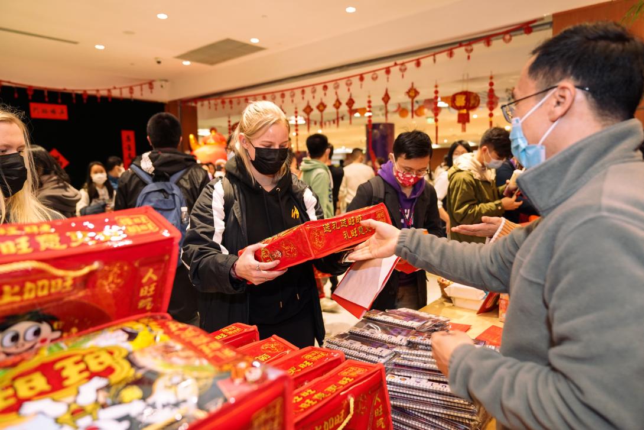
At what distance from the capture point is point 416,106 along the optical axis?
10.8 m

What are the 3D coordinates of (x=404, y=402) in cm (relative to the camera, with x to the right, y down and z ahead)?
(23, 52, 116)

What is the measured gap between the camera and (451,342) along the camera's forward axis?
34.7 inches

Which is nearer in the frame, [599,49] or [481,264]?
[599,49]

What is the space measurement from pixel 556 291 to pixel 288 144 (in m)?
1.23

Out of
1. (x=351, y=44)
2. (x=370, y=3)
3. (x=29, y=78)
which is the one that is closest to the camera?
(x=370, y=3)

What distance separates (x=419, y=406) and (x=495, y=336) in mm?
619

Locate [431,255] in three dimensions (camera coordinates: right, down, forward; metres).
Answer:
(0.33, 0.12, 1.24)

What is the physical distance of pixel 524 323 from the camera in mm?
806

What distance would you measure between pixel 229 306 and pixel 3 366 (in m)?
1.06

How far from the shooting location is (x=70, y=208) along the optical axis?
2521 millimetres

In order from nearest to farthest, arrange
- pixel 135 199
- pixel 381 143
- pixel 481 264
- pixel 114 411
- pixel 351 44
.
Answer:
pixel 114 411 → pixel 481 264 → pixel 135 199 → pixel 351 44 → pixel 381 143

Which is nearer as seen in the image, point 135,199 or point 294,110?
point 135,199

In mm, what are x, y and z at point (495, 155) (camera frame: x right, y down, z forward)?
(1320, -453, 3131)

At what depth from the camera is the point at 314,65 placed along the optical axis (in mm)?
7047

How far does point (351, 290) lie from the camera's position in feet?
5.32

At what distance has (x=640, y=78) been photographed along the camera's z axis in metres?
0.80

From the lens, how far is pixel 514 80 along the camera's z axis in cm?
769

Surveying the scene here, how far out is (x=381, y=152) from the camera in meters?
11.1

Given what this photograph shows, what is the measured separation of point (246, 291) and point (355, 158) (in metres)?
5.43

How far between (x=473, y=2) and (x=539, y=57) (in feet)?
16.7

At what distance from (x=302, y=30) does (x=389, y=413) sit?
6.38m
